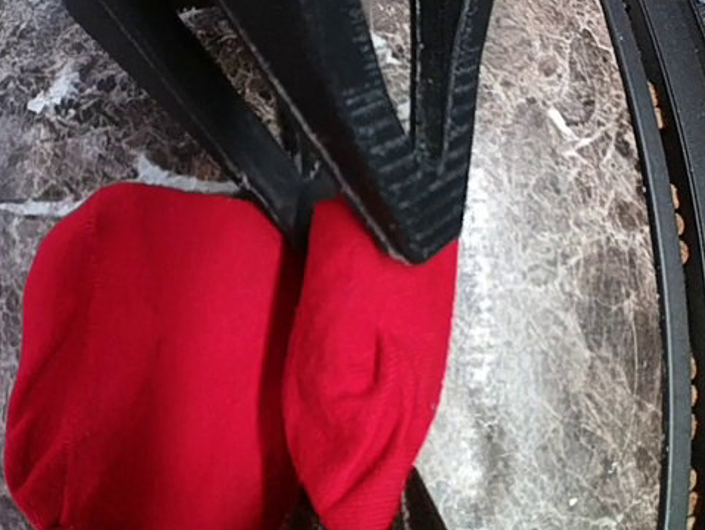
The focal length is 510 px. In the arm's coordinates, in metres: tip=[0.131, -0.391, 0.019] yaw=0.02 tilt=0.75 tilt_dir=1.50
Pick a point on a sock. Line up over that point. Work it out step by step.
Sock: at (367, 350)
Spot straight below the gripper: (361, 483)
Error right in the image ≈ 0.000 m
Error up in the image ≈ 0.025 m
Image right, in the arm's axes = (cos(yaw), sin(yaw)) = (cos(0.02), sin(0.02)) = (1.000, 0.020)
Image up, in the arm's axes = (-sin(yaw), cos(yaw)) = (-0.020, 1.000)
Move = error right · image right + error up · image up = 0.000 · (1.000, 0.020) + 0.025 · (-0.020, 1.000) = (-0.001, 0.025) m
Goal = tip + move = (0.131, -0.391) + (-0.001, 0.025) = (0.130, -0.366) m
Length of the move = √((-0.001)² + 0.025²) = 0.025 m
Lined up before moving (within 0.02 m)? 0.025 ≥ 0.02, so no
